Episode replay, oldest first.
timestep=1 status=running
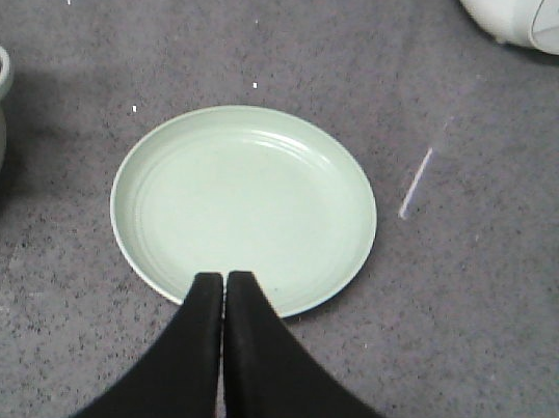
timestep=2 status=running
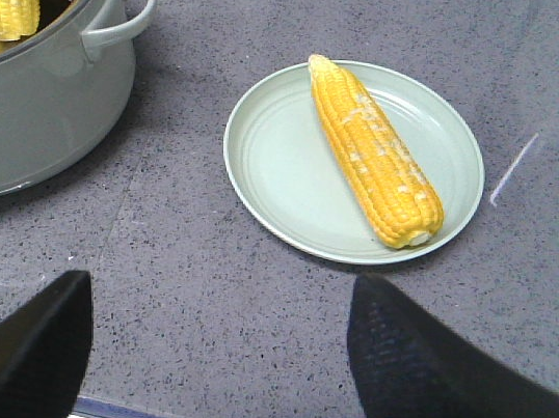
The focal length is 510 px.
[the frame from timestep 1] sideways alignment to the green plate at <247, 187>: right by 0.019 metres
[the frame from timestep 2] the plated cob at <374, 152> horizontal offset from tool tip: right by 0.106 metres
